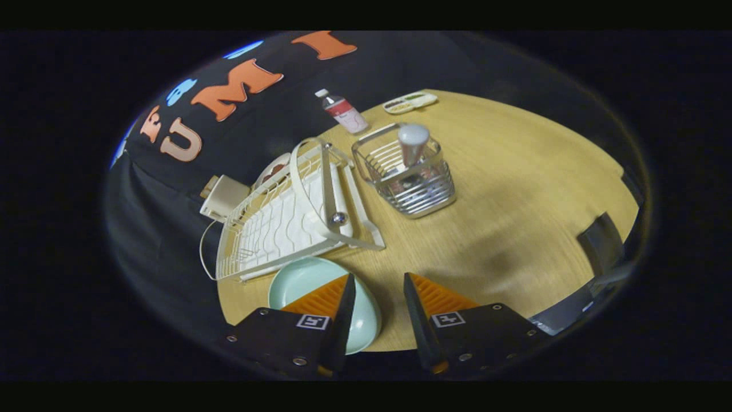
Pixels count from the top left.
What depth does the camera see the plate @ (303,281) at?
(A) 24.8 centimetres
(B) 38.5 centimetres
A
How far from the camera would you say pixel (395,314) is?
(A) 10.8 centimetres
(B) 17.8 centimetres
B
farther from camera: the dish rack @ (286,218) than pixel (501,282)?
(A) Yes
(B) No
A
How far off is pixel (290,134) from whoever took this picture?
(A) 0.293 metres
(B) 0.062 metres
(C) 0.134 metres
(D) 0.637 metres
D
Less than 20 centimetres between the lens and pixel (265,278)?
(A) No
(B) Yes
A
